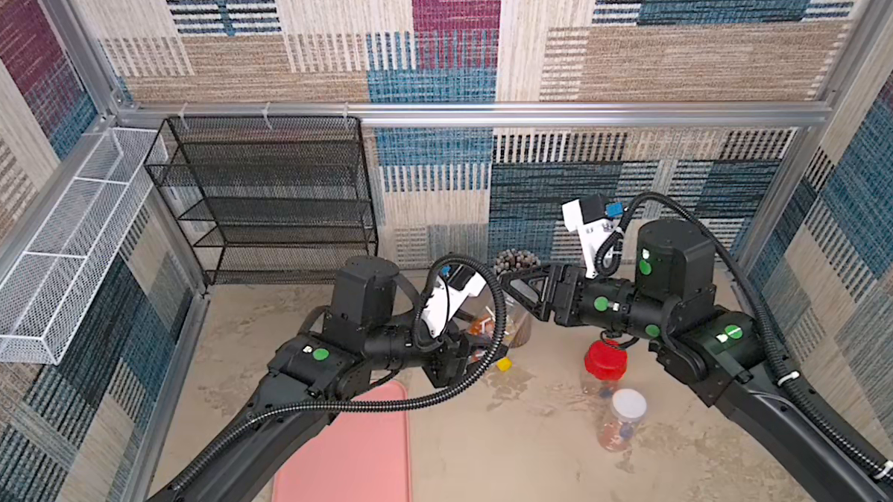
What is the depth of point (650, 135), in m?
1.033
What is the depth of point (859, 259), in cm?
91.4
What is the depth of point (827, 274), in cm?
99.8
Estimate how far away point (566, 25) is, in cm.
86.8
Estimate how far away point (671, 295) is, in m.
0.538
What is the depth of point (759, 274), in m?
1.219
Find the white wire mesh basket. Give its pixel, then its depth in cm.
(33, 319), 71.3 cm
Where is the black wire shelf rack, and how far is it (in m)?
(253, 197), 1.115 m
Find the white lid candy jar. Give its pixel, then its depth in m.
(617, 435), 0.938 m
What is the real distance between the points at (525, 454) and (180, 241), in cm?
81.8
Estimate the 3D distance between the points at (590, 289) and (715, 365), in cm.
15.6
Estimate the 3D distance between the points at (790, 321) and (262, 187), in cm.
106.8
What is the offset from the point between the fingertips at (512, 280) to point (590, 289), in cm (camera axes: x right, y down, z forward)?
7.6, 1.6, -7.9
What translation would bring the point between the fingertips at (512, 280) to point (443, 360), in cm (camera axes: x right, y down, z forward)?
-8.4, 9.4, -5.2
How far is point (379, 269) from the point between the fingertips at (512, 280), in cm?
18.1
